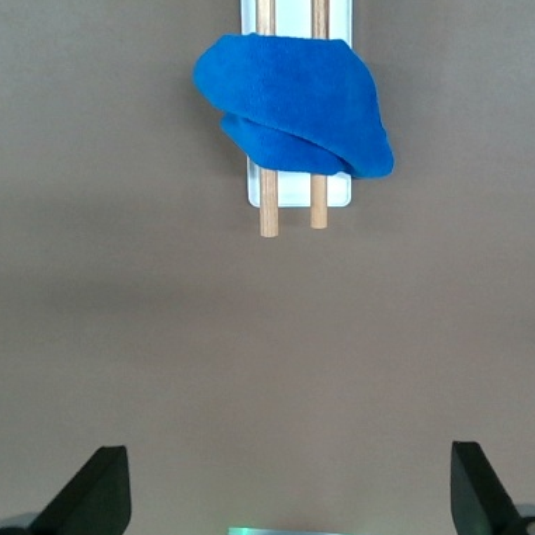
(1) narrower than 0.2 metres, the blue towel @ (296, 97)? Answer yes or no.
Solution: Yes
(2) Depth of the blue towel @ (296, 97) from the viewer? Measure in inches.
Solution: 16.0 inches
